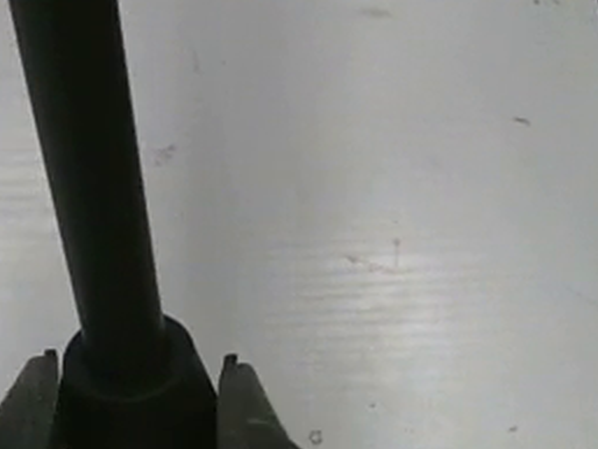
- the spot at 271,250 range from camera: 12 inches
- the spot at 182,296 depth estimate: 12 inches
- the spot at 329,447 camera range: 11 inches
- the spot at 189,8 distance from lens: 13 inches
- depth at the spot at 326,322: 12 inches
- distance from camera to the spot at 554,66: 14 inches
